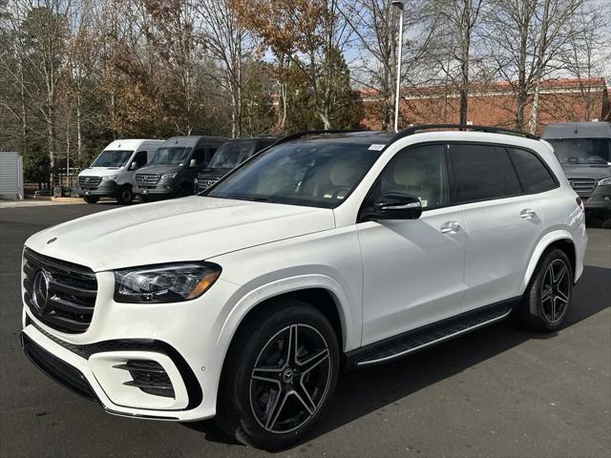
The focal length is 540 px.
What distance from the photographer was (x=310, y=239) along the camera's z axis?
9.91ft

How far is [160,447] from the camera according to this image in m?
2.94

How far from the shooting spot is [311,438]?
310 centimetres

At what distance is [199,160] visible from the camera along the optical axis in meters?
18.6

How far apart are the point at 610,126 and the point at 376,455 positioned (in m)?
14.4

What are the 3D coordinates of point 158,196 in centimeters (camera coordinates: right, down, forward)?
(-485, -108, 1780)

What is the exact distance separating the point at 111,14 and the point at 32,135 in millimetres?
7745

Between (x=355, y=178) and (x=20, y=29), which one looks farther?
(x=20, y=29)

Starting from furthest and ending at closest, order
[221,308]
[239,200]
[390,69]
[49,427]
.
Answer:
[390,69] → [239,200] → [49,427] → [221,308]

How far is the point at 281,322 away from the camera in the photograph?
2834 millimetres

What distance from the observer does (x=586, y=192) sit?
12.8m

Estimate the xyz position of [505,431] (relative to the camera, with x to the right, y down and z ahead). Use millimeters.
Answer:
(1193, 1210, 3225)

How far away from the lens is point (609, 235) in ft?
39.0

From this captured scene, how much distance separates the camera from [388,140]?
3.73 m

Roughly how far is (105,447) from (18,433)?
0.56 m

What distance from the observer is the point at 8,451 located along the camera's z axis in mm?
2875

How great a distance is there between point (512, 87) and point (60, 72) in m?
21.4

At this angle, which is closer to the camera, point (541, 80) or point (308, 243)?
point (308, 243)

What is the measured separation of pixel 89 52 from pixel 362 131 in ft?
84.6

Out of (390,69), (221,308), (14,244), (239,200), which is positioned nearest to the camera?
(221,308)

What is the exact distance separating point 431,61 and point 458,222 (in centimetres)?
2117

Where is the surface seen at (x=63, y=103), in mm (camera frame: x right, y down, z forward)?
(-11854, -6149, 26484)

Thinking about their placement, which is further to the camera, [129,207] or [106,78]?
[106,78]
